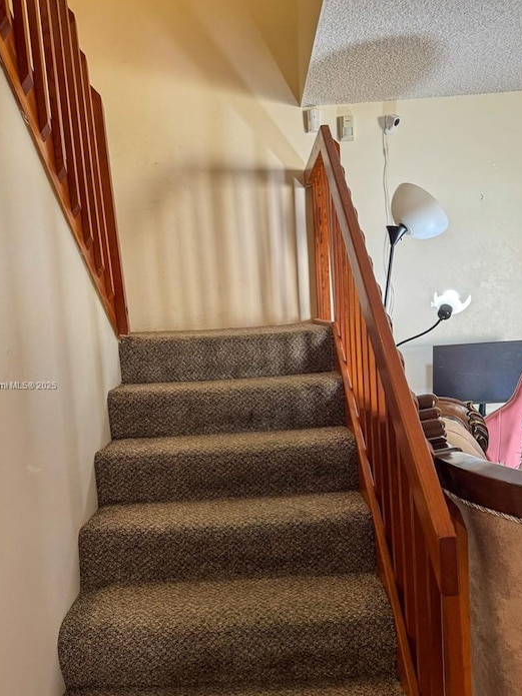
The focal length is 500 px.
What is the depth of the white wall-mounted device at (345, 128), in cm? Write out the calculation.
Opposite edges: (344, 115), (345, 142)
Actual span ≈ 15.0 cm
Span in pixels = √((345 − 344)² + (142 − 115)²) = 27 px
Distance = focal length × actual span ÷ span in pixels = 500 × 15.0 ÷ 27 = 277.8 cm
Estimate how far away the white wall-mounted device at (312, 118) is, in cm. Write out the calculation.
Opposite edges: (310, 106), (312, 134)
Actual span ≈ 15.6 cm
Span in pixels = √((312 − 310)² + (134 − 106)²) = 28 px
Distance = focal length × actual span ÷ span in pixels = 500 × 15.6 ÷ 28 = 278.6 cm
